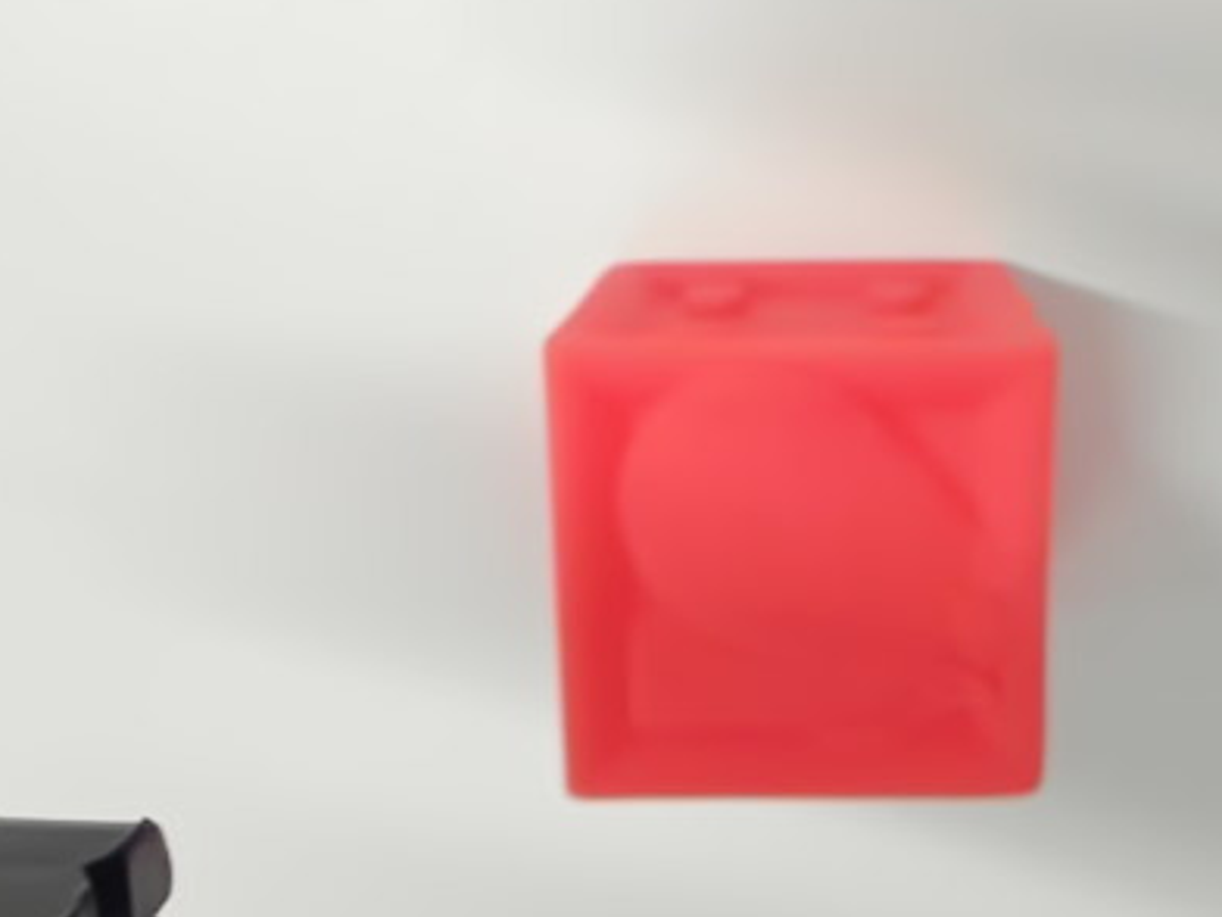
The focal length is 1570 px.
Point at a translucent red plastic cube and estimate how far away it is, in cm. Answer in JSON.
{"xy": [802, 450], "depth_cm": 16.4}
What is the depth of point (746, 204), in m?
0.210
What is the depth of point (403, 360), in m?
0.216
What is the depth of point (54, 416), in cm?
21.9
